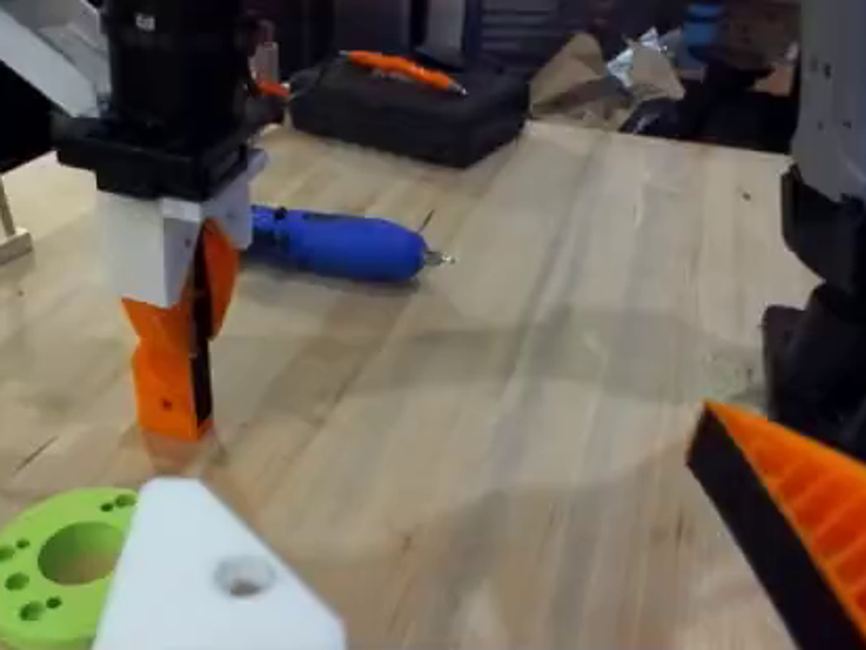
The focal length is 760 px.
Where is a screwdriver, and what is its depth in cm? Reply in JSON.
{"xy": [351, 248], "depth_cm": 57.3}
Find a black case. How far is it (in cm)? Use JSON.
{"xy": [386, 114], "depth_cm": 81.5}
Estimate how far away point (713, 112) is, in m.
1.739
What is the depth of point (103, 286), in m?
0.584
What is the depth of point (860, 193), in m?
0.354
